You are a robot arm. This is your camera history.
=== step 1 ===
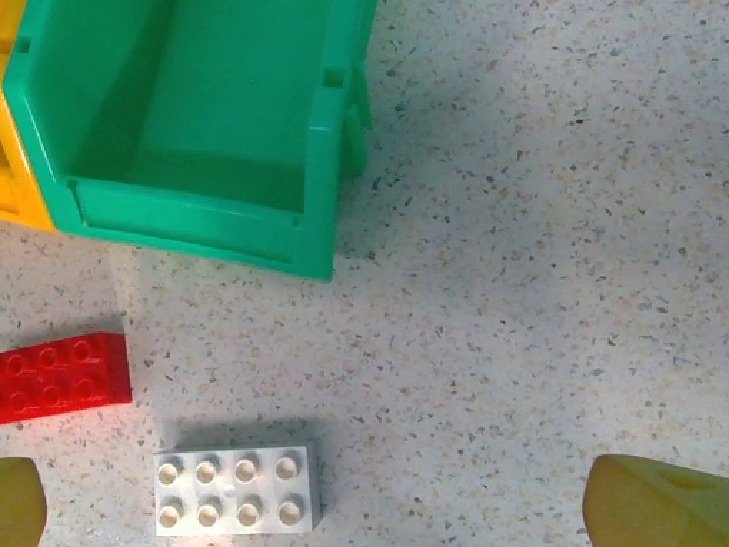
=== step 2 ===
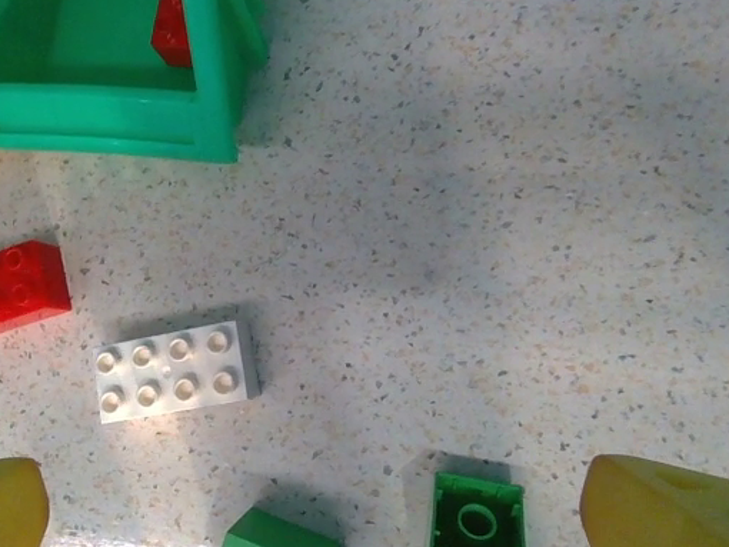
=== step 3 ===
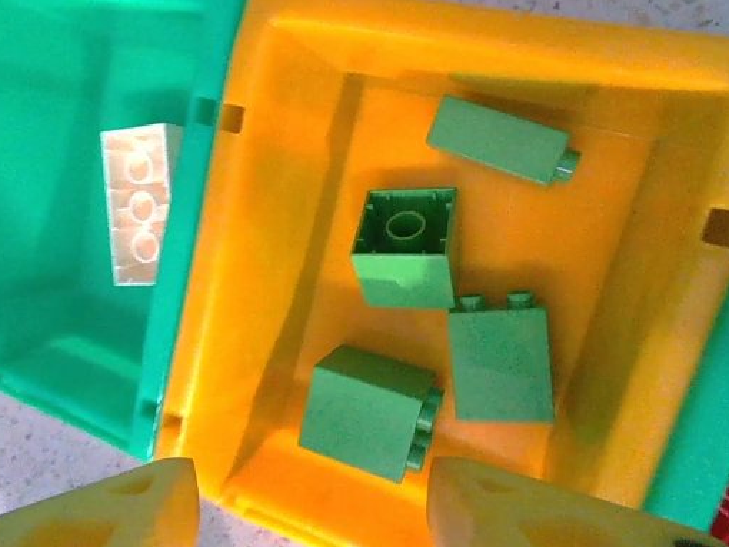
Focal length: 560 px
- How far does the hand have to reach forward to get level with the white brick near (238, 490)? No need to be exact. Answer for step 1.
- 9 centimetres
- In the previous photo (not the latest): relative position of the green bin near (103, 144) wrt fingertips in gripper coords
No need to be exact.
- Left by 8 centimetres, then up by 2 centimetres, then forward by 16 centimetres
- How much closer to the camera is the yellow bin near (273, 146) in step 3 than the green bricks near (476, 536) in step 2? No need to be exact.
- 4 centimetres
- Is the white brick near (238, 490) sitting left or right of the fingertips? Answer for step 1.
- Left
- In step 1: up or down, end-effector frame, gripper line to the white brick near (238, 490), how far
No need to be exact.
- Down by 10 centimetres
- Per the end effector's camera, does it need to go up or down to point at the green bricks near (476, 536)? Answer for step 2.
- Down
